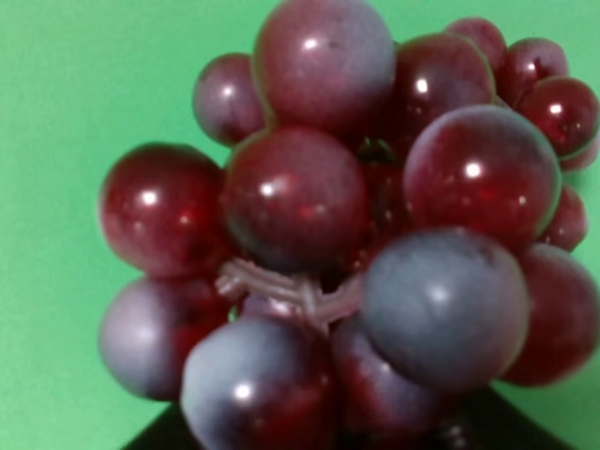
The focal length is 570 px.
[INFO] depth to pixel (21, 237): 156 millimeters
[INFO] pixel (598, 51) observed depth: 169 millimeters
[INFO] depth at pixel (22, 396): 145 millimeters
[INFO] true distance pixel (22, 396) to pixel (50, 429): 11 millimeters
